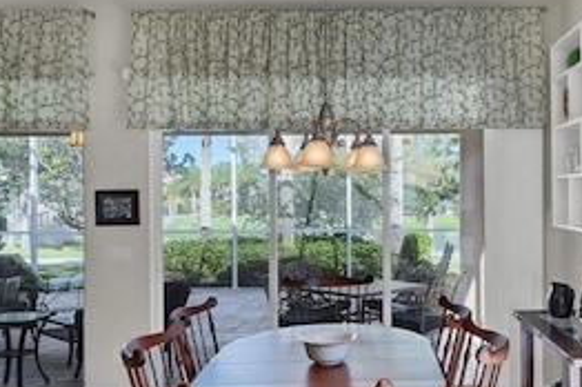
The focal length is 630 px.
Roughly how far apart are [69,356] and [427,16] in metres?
3.75

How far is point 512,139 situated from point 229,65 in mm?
2144

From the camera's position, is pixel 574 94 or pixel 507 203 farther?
pixel 507 203

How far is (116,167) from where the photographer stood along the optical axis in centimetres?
496

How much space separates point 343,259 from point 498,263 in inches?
46.4

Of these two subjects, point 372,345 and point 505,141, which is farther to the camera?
point 505,141

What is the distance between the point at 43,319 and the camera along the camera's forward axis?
518cm

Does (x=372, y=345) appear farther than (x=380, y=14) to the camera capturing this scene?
No

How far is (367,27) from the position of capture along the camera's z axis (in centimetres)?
461

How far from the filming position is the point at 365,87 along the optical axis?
4587 mm

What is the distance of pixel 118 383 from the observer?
16.1 feet

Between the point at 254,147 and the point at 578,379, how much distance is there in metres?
2.93

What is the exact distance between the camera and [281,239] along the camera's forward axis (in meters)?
4.91

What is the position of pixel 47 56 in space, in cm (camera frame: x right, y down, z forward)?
(-172, -100, 492)

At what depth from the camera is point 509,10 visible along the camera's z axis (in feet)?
14.7

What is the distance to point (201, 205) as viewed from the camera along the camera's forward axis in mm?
4980

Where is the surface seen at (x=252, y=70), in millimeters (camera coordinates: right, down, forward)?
(-248, -904, 4715)

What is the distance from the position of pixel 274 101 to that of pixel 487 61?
5.22ft

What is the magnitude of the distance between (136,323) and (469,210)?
264 cm

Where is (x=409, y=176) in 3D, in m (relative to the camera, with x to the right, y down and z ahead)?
(0.94, -0.13, 4.77)

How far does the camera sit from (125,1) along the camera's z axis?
495 centimetres
